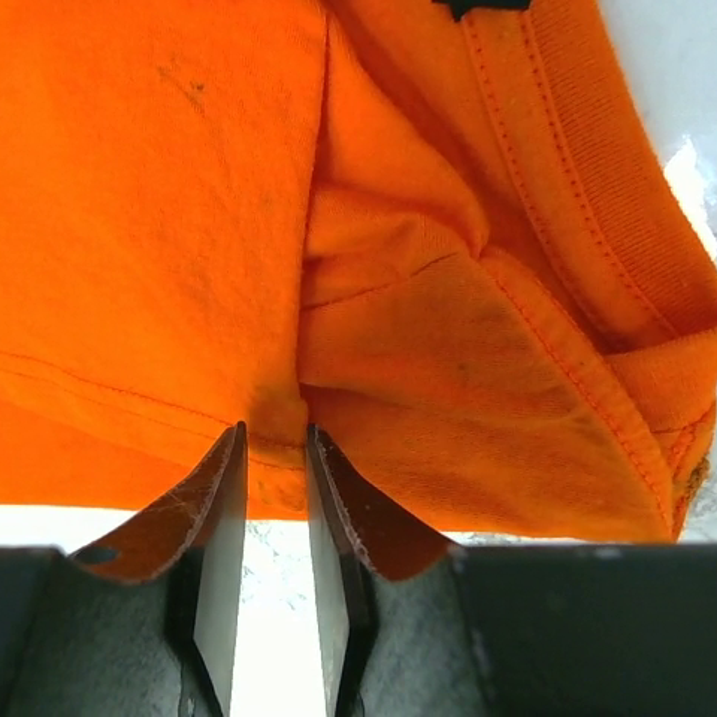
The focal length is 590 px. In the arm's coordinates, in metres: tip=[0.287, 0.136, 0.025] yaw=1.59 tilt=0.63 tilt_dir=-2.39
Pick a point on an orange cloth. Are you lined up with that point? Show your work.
Orange cloth: pixel (127, 227)
Going straight down, the gripper lands at: (283, 432)
Offset right in the image ≈ -0.042 m
Offset up in the image ≈ 0.051 m
Image right, in the arm's axes = (cos(yaw), sin(yaw)) = (cos(1.59), sin(1.59)) = (-0.019, 1.000)
Image up, in the arm's axes = (-sin(yaw), cos(yaw)) = (-1.000, -0.019)
Move = offset right × image right + offset up × image up = -0.042 × (-0.019, 1.000) + 0.051 × (-1.000, -0.019) = (-0.050, -0.043) m
Target = tip + move = (0.287, 0.136) + (-0.050, -0.043) = (0.237, 0.093) m
Length of the move = √((-0.050)² + (-0.043)²) = 0.066 m
Lined up (within 0.02 m)? 0.066 ≥ 0.02, so no
